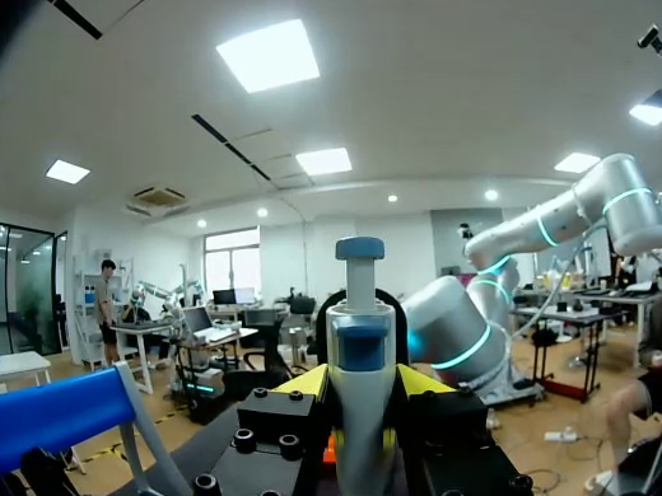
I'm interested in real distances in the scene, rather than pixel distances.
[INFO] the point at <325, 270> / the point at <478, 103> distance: 4.132 meters
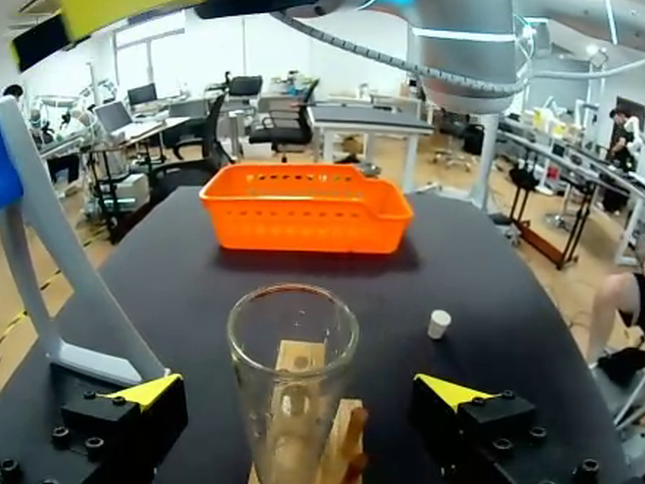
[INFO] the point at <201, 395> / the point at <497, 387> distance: 0.289 meters
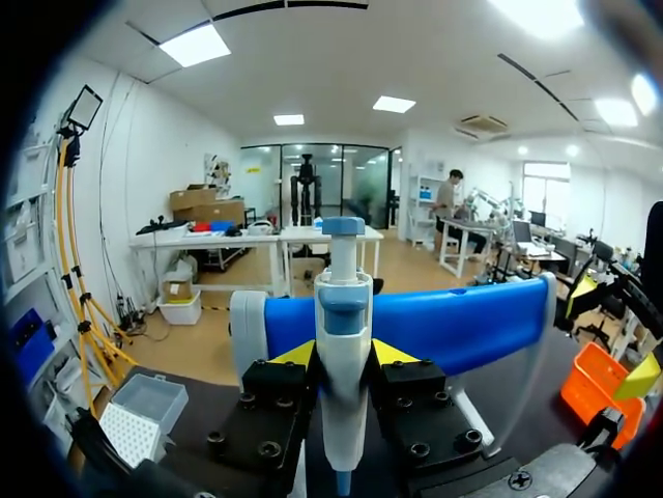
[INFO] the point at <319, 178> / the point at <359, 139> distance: 3.114 meters
